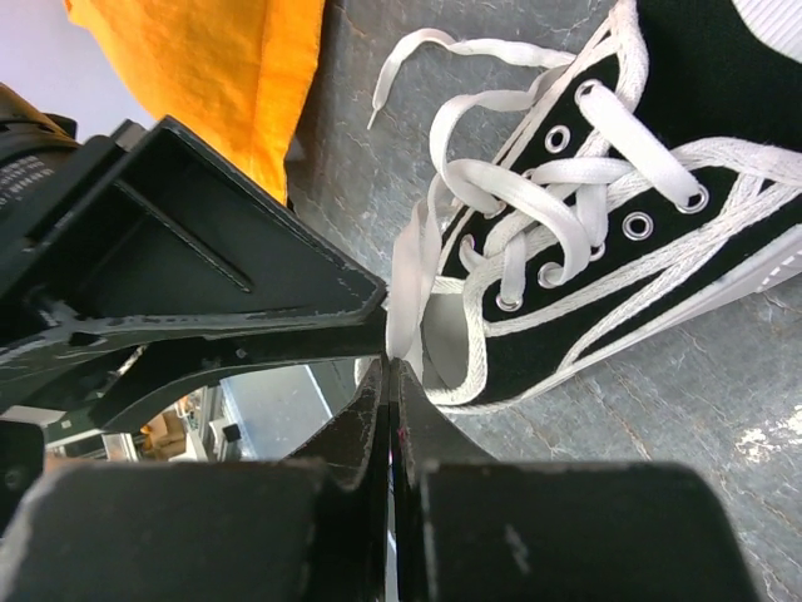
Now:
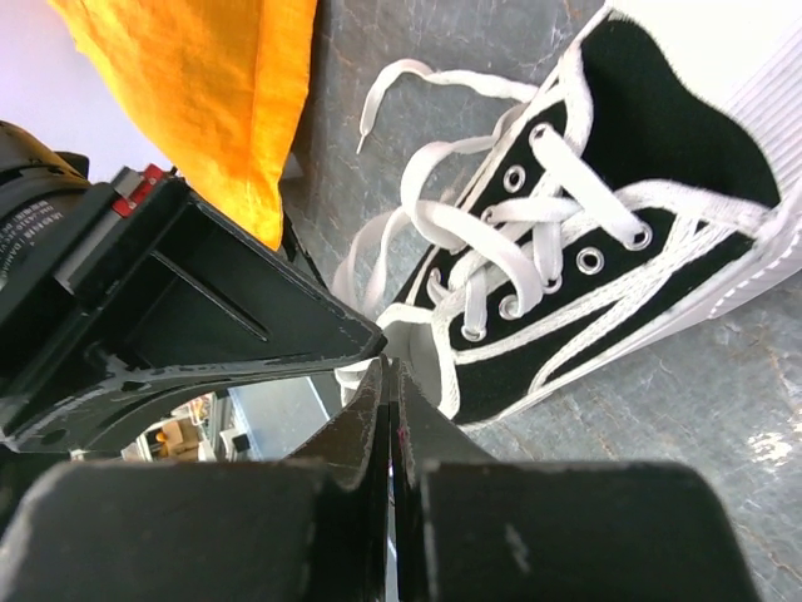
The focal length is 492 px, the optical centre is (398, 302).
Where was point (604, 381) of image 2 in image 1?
[630, 362]
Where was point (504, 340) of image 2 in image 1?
[540, 311]
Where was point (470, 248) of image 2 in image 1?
[510, 210]
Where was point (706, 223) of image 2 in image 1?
[772, 182]
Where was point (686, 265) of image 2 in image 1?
[745, 228]
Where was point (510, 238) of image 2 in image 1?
[558, 198]
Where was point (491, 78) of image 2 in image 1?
[520, 45]
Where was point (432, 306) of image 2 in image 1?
[465, 274]
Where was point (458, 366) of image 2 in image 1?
[488, 339]
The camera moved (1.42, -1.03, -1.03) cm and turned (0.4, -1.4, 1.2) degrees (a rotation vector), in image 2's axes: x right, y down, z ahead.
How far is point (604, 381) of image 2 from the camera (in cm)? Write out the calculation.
In image 1: (630, 362)
Lens distortion: small
With the camera's turn undone = (630, 362) rotated by (-0.4, 1.4, -1.2) degrees = (646, 361)
Parallax in x = 646 - 604 = 42 px
Pixels from centre = 646 - 398 = 248 px
Depth = (focal length · move right - pixels from centre · move ahead) / parallax = (492 · 1.42 - 248 · (-1.03)) / 42 = (698.64 - (-255.44)) / 42 = 954.08 / 42 = 22.7 cm
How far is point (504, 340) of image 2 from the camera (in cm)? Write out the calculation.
In image 1: (540, 311)
Lens distortion: small
With the camera's turn undone = (540, 311) rotated by (-0.4, 1.4, -1.2) degrees = (553, 311)
Parallax in x = 553 - 504 = 49 px
Pixels from centre = 553 - 398 = 155 px
Depth = (focal length · move right - pixels from centre · move ahead) / parallax = (492 · 1.42 - 155 · (-1.03)) / 49 = (698.64 - (-159.65)) / 49 = 858.29 / 49 = 17.5 cm
